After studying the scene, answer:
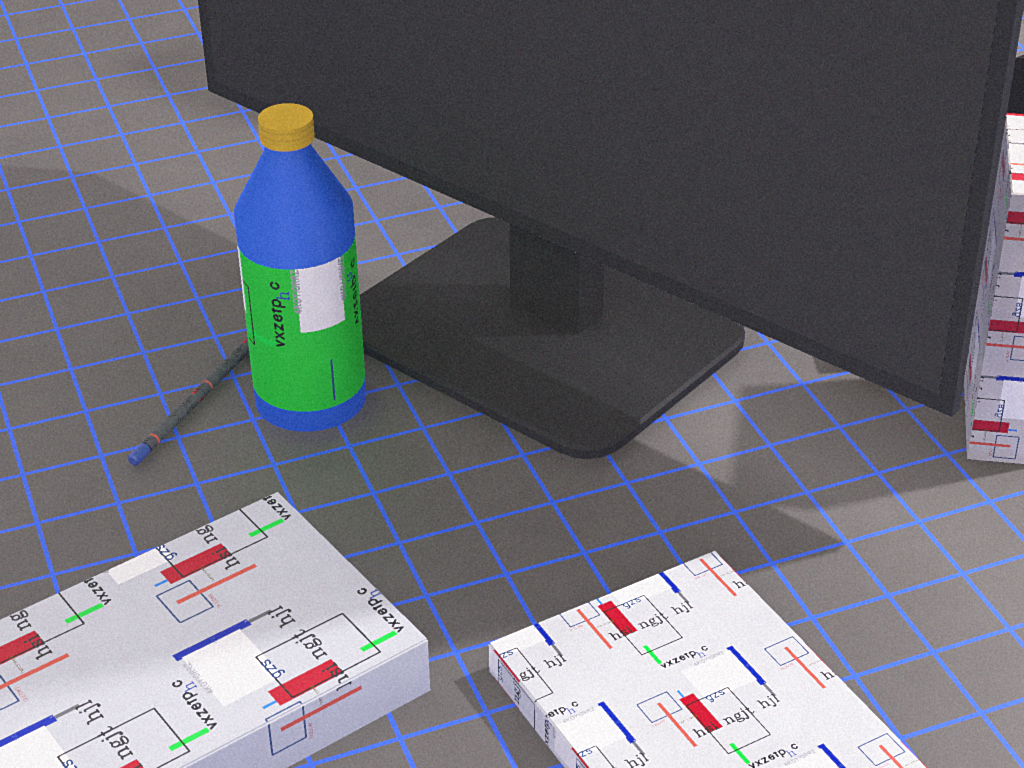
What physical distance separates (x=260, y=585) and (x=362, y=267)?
34.8cm

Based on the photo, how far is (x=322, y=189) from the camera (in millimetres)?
1084

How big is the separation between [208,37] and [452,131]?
0.22 m

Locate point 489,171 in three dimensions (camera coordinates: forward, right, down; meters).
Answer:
(1.185, -0.014, -0.128)

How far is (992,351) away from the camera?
108.6 cm

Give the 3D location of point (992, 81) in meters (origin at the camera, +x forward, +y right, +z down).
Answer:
(0.924, 0.226, -0.142)

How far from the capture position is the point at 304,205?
107.8cm

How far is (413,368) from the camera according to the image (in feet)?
3.92

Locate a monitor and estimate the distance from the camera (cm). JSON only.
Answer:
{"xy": [659, 180], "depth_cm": 109.6}

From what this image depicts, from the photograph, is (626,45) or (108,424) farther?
(108,424)

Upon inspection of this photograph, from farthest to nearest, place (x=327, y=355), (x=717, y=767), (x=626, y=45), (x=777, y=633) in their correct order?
1. (x=327, y=355)
2. (x=626, y=45)
3. (x=777, y=633)
4. (x=717, y=767)

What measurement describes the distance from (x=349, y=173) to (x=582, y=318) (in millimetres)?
263

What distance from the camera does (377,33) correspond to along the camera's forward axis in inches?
46.91

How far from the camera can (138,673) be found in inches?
37.56

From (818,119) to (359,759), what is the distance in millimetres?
395

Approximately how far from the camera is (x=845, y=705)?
954mm

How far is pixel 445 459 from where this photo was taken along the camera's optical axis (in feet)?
3.74

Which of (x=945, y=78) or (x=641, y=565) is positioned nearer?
(x=945, y=78)
